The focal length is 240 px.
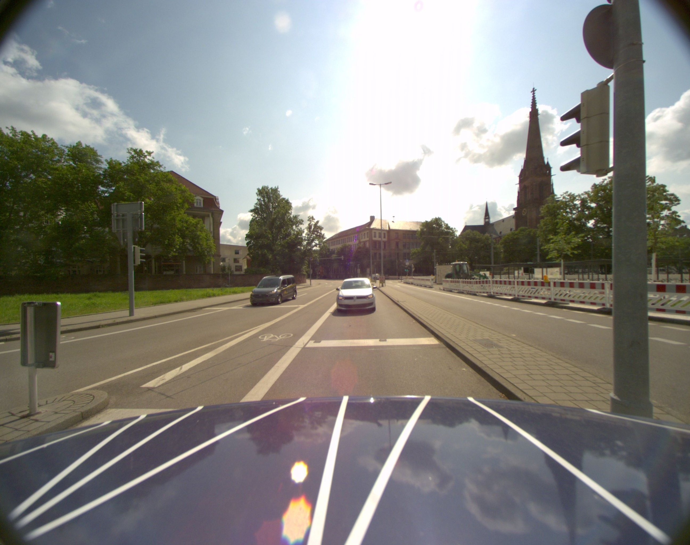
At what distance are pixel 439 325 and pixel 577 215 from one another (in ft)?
252

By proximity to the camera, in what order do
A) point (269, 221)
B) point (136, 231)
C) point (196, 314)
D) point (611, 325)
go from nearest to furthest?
point (611, 325)
point (136, 231)
point (196, 314)
point (269, 221)

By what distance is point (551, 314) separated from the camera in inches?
370

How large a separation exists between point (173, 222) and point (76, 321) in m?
25.7

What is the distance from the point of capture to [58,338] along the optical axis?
8010mm

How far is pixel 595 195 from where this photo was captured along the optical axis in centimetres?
4794

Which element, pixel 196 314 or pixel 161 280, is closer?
pixel 196 314

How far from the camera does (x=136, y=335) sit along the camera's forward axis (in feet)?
26.4

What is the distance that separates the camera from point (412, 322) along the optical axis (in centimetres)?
795

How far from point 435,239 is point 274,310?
75.5 m

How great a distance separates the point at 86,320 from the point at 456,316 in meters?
15.5

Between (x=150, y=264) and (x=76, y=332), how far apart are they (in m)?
41.9

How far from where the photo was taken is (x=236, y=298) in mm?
20146

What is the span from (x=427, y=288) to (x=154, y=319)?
24493 millimetres

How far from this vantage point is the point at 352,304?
33.8ft

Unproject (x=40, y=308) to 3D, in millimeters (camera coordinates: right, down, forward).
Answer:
(-15919, 1712, 12605)

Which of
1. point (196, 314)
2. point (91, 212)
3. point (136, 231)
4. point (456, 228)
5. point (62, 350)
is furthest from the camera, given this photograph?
point (456, 228)

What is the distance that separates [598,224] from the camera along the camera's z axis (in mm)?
49336

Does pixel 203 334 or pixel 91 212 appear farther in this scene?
pixel 91 212

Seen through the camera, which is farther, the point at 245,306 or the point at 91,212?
the point at 91,212

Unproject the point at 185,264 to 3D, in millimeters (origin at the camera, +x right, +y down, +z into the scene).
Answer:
(-29504, -2002, 44325)

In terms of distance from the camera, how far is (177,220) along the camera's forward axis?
32.7m

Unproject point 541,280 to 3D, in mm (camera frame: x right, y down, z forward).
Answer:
(24378, 615, 30258)
